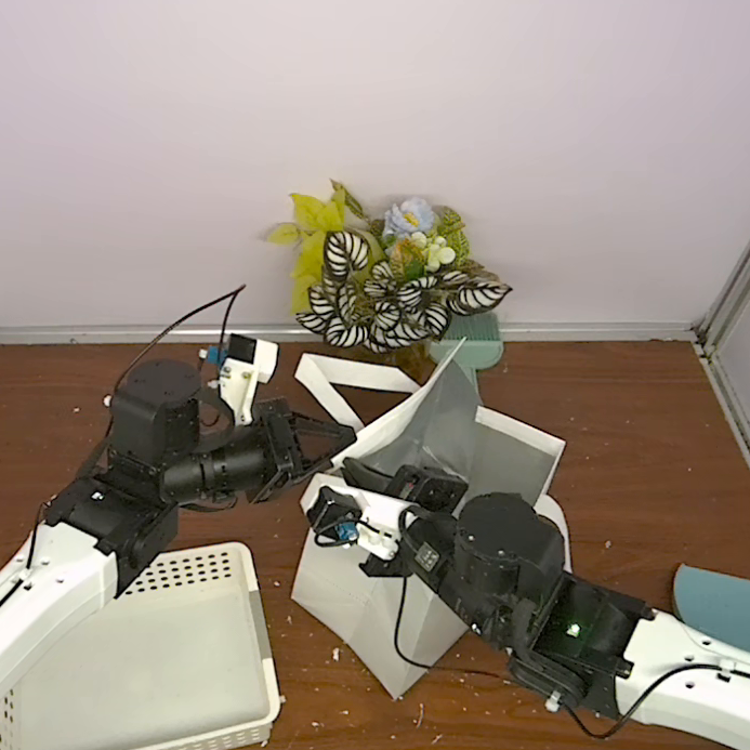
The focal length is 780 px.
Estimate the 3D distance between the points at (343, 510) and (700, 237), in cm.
82.9
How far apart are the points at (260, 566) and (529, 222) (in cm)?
60.6
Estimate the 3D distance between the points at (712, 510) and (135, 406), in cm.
82.2
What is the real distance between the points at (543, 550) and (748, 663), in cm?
13.9
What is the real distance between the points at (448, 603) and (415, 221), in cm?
54.1
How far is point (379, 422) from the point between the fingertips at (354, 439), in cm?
3.6
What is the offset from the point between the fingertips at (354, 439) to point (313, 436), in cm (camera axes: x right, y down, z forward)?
-3.8, -0.3, -0.6
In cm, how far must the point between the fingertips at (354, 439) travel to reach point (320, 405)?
5.3
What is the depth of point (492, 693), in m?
0.88
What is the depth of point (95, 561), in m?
0.55
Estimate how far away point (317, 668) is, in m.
0.90
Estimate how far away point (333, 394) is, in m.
0.77
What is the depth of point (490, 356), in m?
1.20
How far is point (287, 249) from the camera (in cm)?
106.9
